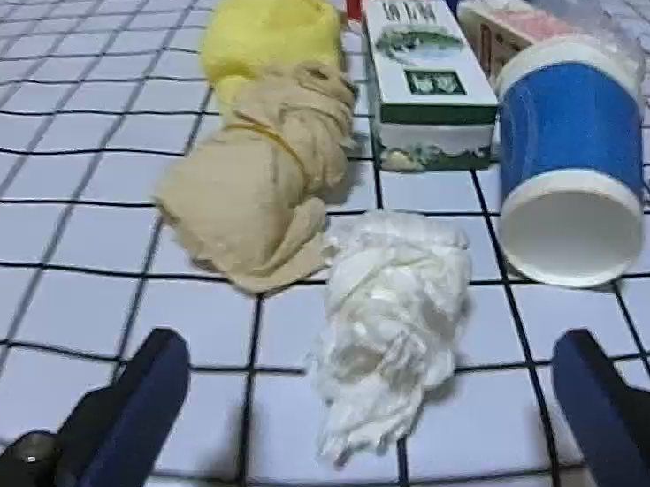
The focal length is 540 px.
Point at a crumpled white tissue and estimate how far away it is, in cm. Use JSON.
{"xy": [392, 338], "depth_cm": 14.1}
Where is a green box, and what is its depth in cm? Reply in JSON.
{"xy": [427, 81], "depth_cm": 24.3}
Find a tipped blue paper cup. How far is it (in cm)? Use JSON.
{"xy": [569, 152], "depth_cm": 17.5}
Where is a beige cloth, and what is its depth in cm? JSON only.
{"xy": [259, 178], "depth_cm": 19.3}
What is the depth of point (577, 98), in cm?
19.2
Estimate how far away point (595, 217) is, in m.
0.17
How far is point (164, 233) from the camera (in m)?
0.21
